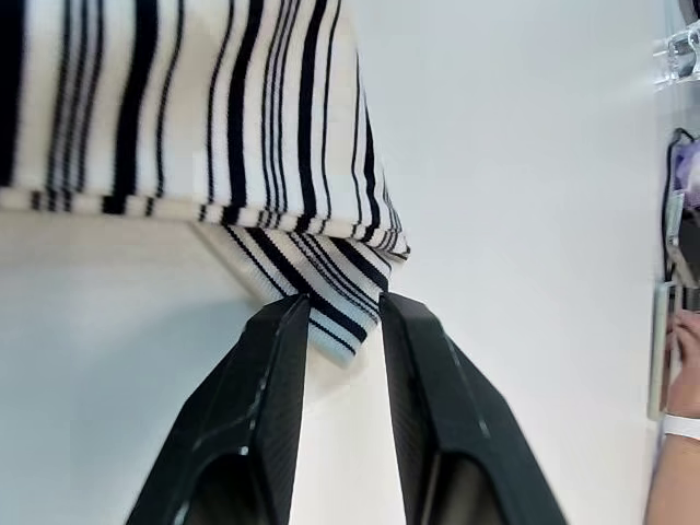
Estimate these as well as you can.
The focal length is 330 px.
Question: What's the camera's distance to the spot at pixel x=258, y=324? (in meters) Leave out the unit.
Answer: 0.075

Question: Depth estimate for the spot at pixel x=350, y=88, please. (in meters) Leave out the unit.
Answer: 0.100

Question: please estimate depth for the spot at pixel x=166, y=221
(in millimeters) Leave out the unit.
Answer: 78

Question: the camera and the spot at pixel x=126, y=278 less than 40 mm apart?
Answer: no

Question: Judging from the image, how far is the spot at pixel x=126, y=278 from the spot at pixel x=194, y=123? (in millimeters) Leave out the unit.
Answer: 38

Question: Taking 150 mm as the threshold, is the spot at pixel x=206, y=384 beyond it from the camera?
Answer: no

